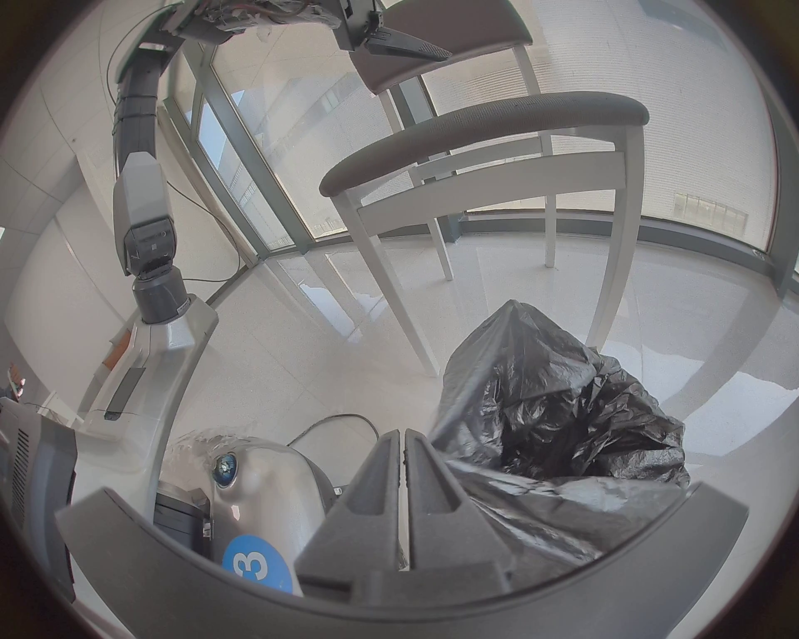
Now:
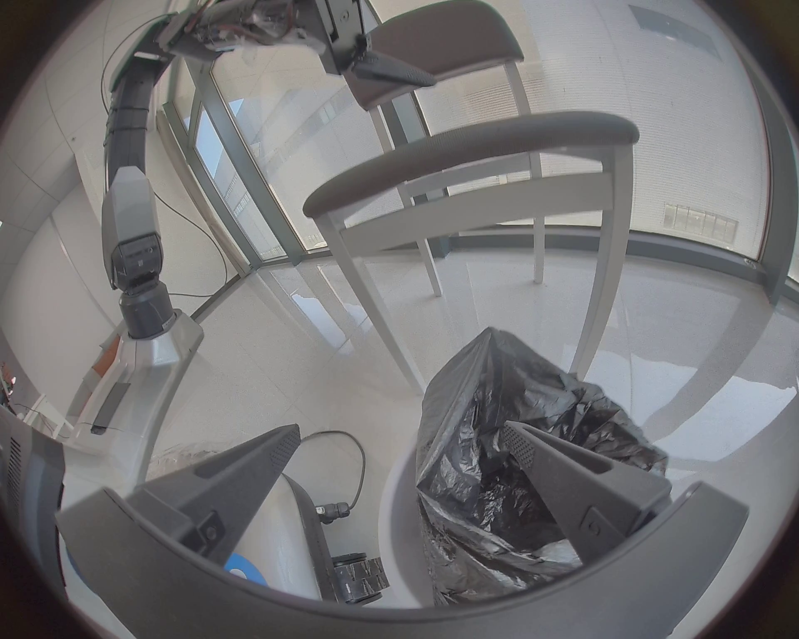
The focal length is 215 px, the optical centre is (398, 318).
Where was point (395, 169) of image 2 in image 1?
[414, 144]
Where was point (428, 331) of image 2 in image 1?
[439, 314]
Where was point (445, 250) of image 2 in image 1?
[455, 235]
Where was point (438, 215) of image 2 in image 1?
[452, 193]
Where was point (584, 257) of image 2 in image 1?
[596, 242]
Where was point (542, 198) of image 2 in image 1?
[555, 175]
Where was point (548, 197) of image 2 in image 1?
[562, 175]
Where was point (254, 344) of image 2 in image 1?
[264, 333]
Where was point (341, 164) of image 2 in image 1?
[347, 151]
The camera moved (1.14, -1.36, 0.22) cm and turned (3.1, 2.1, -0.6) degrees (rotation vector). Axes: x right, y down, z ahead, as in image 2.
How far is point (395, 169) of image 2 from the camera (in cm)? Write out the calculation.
Match in image 1: (414, 144)
Lens distortion: too large to triangulate
Estimated depth ≈ 16.9 cm
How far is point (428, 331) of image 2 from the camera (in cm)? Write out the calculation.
Match in image 1: (439, 314)
Lens distortion: small
Without the rotation = (439, 314) rotated by (-3.1, -2.1, 0.6) degrees = (431, 326)
Disparity in y = 326 - 331 = -5 px, too small to triangulate
Estimated depth ≈ 62.7 cm
